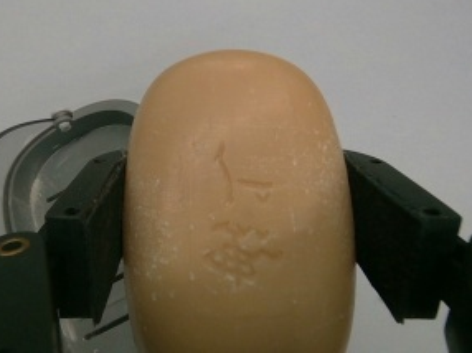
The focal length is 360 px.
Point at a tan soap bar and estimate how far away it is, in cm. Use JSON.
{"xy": [240, 254], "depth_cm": 6.8}
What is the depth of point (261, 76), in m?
0.083
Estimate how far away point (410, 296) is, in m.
0.068
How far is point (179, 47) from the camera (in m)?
0.252
